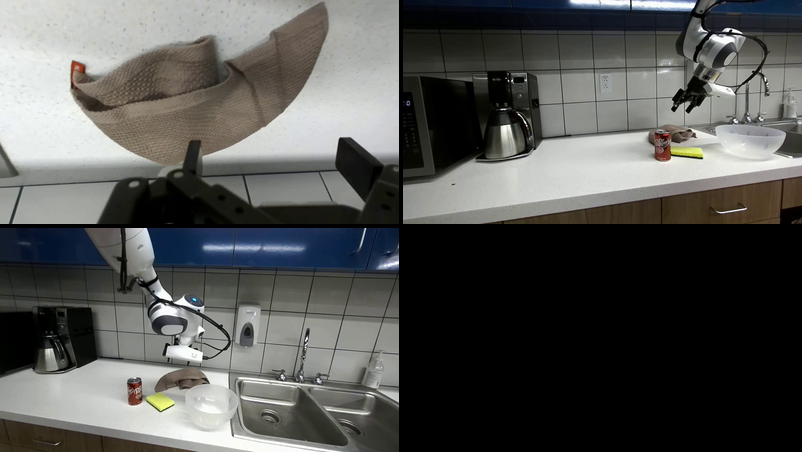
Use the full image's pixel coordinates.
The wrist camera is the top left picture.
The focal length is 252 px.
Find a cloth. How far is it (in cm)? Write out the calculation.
Location: (165, 127)
Endpoints: (95, 124), (314, 65)
Apparent size = √((314 − 95)² + (124 − 65)²) = 227 px
Real size ≈ 27.7 cm
Depth = focal length × real size ÷ apparent size = 252 × 27.7 ÷ 227 = 30.8 cm
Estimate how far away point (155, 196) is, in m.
0.110
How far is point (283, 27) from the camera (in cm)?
26.9
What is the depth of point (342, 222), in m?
0.086
